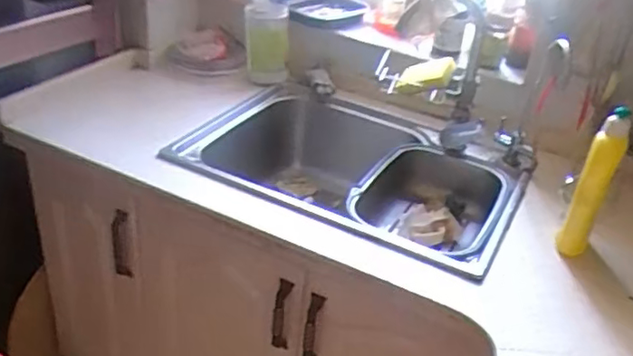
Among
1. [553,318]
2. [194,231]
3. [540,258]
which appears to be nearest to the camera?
[553,318]

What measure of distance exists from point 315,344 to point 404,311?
0.216 metres

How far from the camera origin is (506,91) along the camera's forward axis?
120.3cm

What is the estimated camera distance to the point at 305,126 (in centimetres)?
137.1

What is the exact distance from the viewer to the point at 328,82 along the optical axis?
1.368m

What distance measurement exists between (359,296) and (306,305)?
118 millimetres

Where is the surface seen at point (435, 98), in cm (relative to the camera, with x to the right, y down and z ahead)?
(23.5, -15.8, 122.0)

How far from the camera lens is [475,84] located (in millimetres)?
1187

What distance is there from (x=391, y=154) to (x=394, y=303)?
1.110ft

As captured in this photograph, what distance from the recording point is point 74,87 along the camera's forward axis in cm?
129.7

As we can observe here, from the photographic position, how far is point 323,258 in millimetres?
965

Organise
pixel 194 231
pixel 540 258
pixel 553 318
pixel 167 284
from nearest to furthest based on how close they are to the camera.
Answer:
pixel 553 318 < pixel 540 258 < pixel 194 231 < pixel 167 284

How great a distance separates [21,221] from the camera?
1373 millimetres

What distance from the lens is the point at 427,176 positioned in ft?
4.120

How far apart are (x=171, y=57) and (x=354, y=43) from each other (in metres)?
0.407

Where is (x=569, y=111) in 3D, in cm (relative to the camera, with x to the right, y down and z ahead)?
(48.6, -12.7, 117.6)

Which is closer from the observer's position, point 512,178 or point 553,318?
point 553,318

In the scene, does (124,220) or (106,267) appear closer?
(124,220)

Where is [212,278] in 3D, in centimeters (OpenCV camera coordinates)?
(-20.4, 19.7, 121.4)

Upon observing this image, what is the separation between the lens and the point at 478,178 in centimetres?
122.1

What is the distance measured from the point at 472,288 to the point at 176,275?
0.634 m

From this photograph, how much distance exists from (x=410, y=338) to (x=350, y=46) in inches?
26.86

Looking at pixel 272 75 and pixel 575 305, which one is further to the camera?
pixel 272 75
